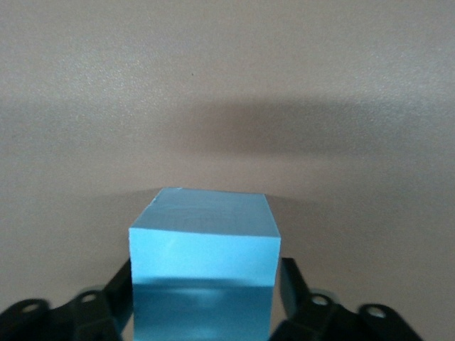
Tell me the gap between the fingertips and the blue block at (204,267). Answer in centimeters.
6.1
